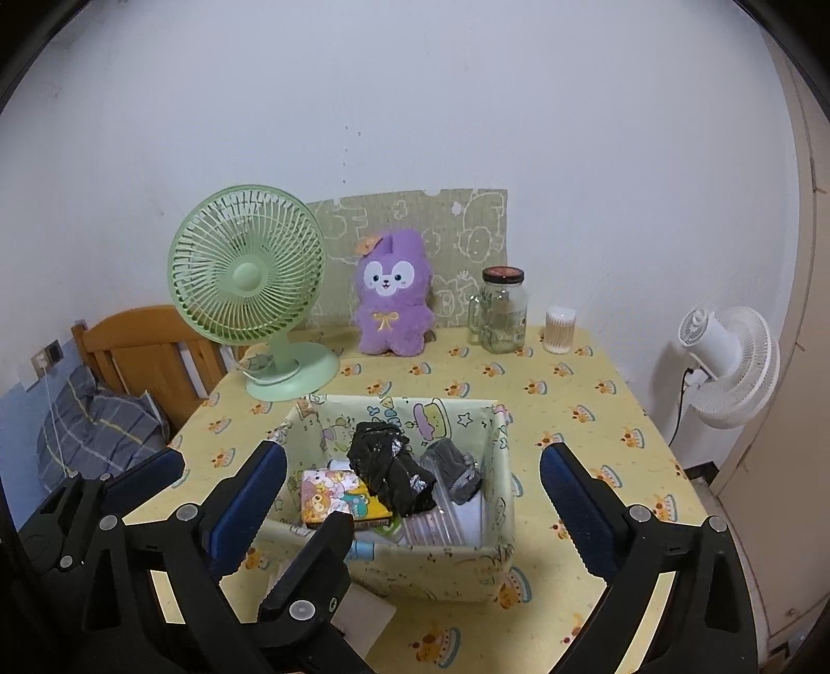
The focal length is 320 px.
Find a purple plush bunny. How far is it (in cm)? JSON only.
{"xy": [395, 296], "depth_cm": 52.9}
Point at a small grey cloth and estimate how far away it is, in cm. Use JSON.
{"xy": [457, 467], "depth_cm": 27.0}
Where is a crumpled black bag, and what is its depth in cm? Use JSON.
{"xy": [389, 477], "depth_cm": 22.9}
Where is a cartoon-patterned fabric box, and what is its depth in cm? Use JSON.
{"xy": [441, 571], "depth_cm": 16.3}
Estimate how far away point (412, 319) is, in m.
0.538
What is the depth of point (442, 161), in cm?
50.1
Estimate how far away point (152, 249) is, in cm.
59.0
